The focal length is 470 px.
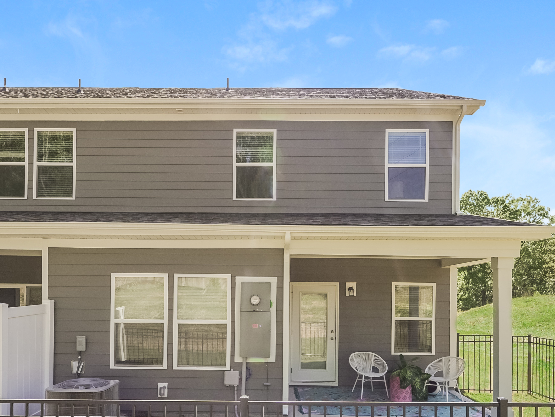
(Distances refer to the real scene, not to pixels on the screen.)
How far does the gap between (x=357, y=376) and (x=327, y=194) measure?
381 cm

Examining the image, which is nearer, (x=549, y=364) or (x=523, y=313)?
(x=549, y=364)

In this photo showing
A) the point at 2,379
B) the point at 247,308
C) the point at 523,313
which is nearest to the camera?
the point at 2,379

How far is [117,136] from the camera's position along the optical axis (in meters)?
9.13

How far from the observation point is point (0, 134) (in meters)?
9.15

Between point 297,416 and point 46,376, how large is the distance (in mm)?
3999

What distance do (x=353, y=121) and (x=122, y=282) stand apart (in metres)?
5.14

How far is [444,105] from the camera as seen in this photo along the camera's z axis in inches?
352

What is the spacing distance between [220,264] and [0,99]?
17.4 ft

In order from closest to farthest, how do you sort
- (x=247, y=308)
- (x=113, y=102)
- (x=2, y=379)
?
(x=2, y=379)
(x=247, y=308)
(x=113, y=102)

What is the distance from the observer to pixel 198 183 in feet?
29.7

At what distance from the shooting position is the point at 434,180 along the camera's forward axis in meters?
9.08

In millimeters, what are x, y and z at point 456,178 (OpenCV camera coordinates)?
(3352, -510, 9101)

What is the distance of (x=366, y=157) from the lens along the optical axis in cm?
913

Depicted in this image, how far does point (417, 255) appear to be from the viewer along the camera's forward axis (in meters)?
7.40

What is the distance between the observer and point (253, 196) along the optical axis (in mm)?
9069

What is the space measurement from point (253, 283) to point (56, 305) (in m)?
3.21

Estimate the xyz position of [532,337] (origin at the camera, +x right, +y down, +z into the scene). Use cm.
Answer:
(509, 260, 923)

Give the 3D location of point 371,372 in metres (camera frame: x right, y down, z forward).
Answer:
(1.85, 3.27, 8.95)

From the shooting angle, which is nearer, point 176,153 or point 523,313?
point 176,153

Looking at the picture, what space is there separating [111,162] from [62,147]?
1038 mm

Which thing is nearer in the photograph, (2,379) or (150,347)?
(2,379)

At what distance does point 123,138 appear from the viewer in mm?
9124
